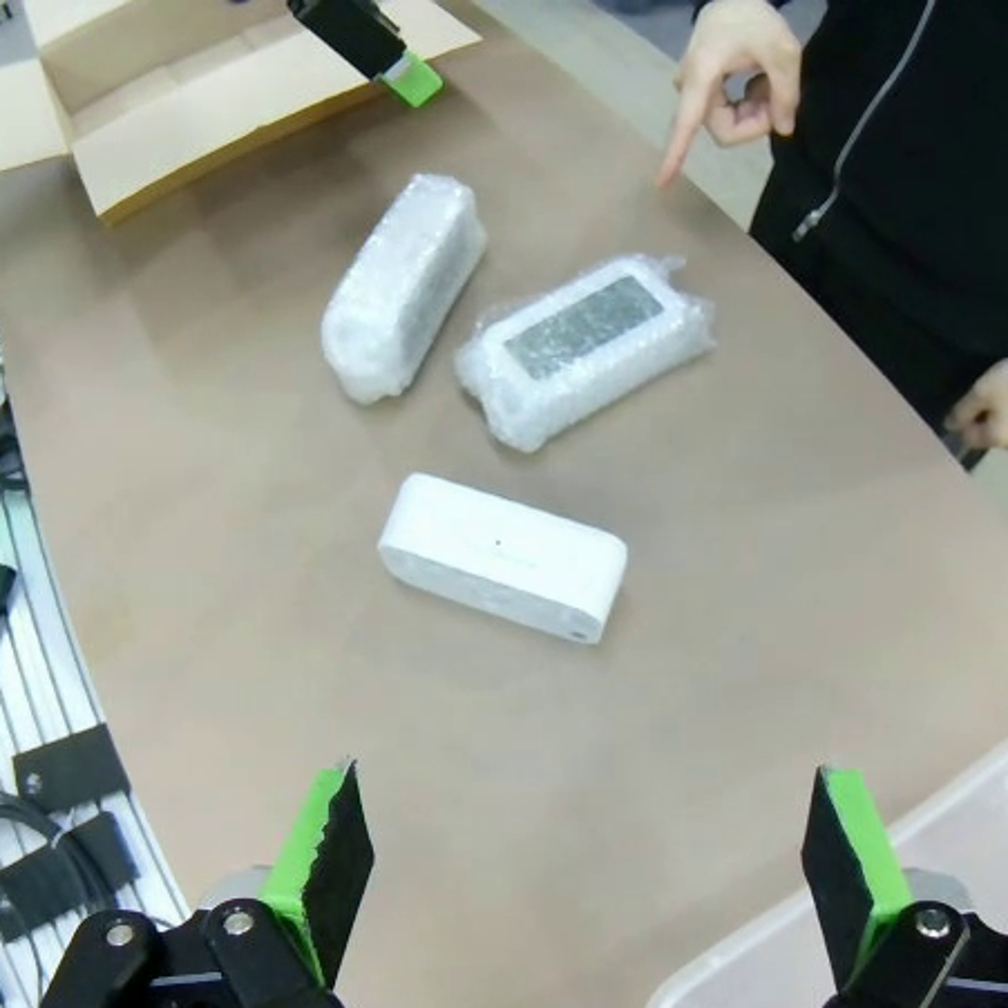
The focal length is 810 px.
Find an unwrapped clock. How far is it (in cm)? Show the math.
Location: (504, 557)
Edges: (388, 519), (617, 596)
Apparent size = sqrt((617 - 388)^2 + (596 - 519)^2) = 242 px
Real size ≈ 13.2 cm
Depth = focal length * real size / apparent size = 810 * 13.2 / 242 = 44.2 cm
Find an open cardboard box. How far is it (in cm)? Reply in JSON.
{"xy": [166, 77], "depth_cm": 73.2}
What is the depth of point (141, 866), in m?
0.554
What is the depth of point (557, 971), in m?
0.412
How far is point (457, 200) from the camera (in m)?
0.534
